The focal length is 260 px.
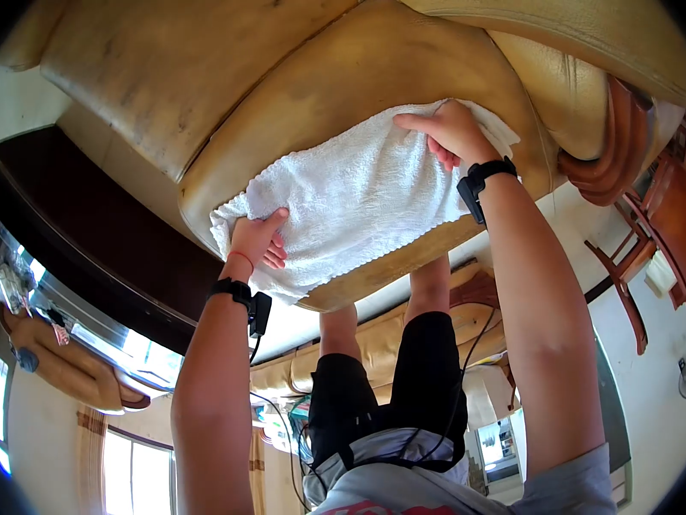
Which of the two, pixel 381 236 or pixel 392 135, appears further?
pixel 381 236

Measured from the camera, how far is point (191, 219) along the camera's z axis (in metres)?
0.433

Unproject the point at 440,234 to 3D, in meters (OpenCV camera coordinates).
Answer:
(0.195, -0.046, 0.499)

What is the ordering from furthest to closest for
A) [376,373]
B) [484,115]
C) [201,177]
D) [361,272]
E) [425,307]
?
[376,373]
[425,307]
[361,272]
[201,177]
[484,115]

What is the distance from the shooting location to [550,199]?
3.315ft

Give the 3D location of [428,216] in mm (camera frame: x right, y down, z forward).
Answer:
(152, -74, 449)

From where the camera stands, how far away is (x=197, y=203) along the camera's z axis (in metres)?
0.412

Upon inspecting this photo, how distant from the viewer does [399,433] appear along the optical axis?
0.456 meters

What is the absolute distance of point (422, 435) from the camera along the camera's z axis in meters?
0.438

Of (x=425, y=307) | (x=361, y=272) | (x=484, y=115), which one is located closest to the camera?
(x=484, y=115)

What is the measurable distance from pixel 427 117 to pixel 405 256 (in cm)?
29.3

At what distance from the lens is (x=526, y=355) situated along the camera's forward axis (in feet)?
0.575

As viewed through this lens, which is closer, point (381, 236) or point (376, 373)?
point (381, 236)

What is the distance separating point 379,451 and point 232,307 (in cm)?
41.4

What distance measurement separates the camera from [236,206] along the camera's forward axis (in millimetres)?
403

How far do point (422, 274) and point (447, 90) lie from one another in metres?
0.518

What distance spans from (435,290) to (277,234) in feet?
1.456

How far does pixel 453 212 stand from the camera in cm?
43.7

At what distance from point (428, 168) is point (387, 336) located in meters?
1.170

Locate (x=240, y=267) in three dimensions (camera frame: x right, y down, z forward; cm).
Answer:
(-15.5, 1.6, 37.9)

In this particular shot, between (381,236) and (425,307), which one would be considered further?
(425,307)

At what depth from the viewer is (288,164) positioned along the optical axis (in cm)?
35.0

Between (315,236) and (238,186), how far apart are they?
0.521ft
